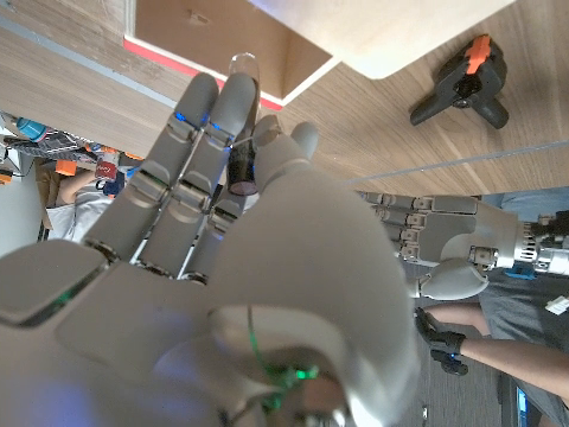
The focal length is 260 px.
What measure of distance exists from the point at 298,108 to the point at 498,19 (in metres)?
0.197

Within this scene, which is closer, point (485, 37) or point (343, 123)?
point (485, 37)

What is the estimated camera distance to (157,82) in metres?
0.323

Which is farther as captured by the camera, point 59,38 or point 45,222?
point 45,222

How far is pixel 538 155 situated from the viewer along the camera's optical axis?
47.9 cm

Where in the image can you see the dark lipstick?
[243,164]

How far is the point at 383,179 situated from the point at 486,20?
37.3 centimetres

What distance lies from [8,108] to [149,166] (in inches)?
20.75

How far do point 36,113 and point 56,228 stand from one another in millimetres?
1243

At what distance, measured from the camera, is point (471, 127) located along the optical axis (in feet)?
1.330

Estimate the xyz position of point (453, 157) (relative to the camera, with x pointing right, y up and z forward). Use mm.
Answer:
(276, 86, 496)

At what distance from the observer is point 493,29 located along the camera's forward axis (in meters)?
0.260

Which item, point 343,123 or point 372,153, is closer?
point 343,123

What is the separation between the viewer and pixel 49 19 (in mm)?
235

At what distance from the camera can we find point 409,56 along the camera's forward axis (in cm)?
13.4

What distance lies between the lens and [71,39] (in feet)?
0.847

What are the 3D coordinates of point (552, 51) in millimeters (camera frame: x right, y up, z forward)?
(236, 134, 283)

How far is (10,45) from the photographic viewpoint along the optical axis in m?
0.264

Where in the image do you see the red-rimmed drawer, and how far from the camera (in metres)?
[224, 42], 0.174 metres
